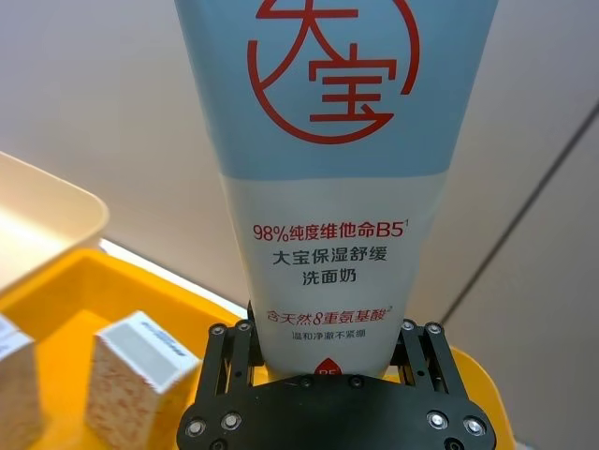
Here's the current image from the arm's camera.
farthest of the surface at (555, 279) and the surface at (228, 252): the surface at (228, 252)
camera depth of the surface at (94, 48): 0.362 m
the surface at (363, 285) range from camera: 0.109 m
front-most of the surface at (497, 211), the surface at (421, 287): the surface at (497, 211)
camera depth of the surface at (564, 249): 0.319 m
